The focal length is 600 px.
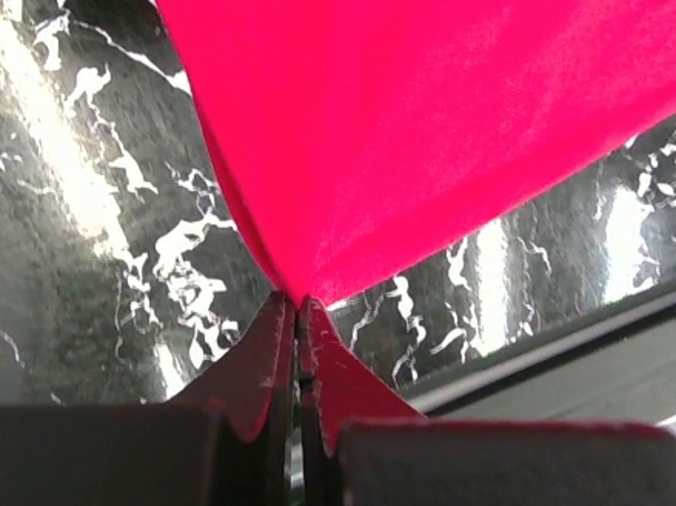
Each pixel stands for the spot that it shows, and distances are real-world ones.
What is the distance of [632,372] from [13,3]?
1.495ft

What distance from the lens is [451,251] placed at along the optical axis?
1.068 ft

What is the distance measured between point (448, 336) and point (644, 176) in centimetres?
14.6

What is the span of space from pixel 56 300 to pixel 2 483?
249mm

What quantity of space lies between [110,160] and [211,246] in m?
0.061

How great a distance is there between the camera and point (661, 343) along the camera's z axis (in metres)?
0.452

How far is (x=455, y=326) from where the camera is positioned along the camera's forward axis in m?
0.362

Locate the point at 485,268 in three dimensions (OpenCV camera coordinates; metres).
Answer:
(0.083, 0.008, 0.345)

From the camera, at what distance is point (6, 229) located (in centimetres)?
23.2

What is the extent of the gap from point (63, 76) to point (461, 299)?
0.239 m

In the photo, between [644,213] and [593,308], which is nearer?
[644,213]

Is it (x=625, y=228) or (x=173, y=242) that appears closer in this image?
(x=173, y=242)

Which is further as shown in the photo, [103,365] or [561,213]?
[561,213]

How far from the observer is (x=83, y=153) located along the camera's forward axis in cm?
22.7

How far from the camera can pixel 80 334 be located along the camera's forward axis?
0.270 meters

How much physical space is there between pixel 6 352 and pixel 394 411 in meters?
0.239

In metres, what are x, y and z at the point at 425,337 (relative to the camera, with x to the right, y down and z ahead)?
(0.051, 0.049, 0.358)

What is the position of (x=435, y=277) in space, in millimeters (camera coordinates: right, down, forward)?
(53, 13, 333)

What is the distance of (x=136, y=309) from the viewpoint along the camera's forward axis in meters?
0.274

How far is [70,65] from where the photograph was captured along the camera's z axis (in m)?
0.209

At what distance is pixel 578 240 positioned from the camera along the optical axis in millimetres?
361

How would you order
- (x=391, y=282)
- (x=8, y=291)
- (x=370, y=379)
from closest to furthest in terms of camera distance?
(x=370, y=379), (x=8, y=291), (x=391, y=282)

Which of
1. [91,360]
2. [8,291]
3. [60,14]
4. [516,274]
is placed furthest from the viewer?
[516,274]
